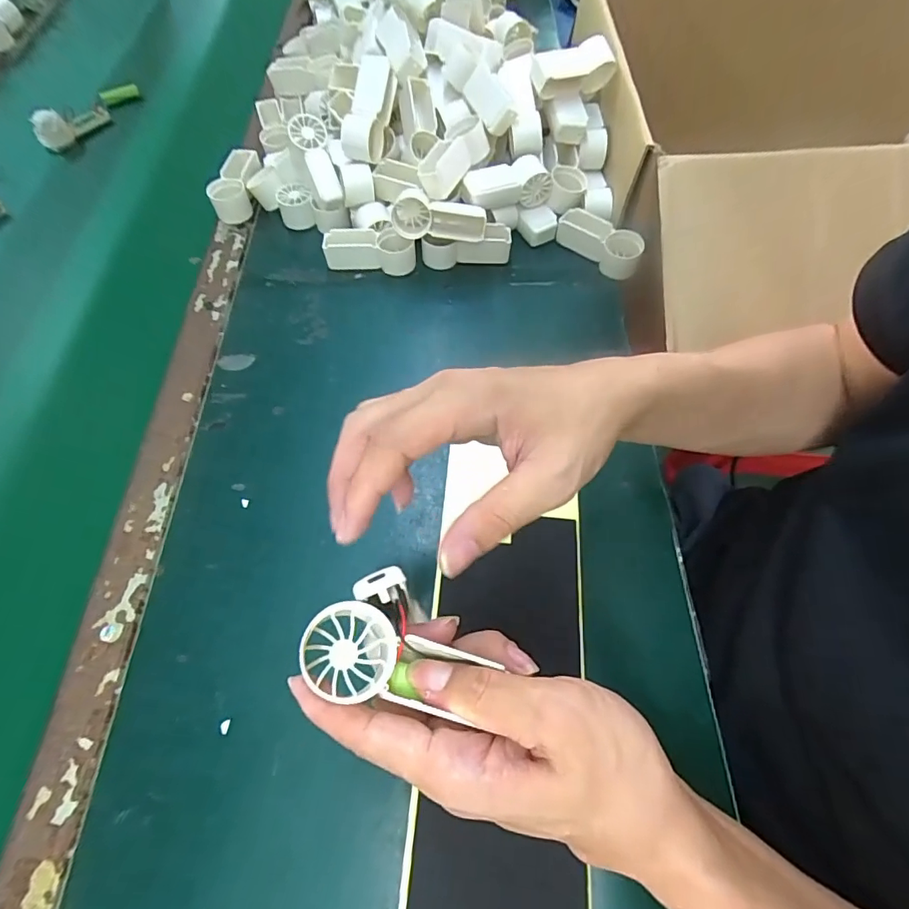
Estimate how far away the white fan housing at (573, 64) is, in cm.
49.5
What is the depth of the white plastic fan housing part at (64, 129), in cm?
66.0
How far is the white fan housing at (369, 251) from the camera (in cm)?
51.3
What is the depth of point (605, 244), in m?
0.498
